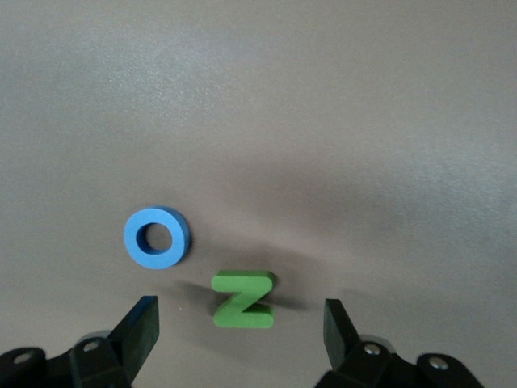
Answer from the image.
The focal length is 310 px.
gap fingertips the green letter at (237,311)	0.4 centimeters
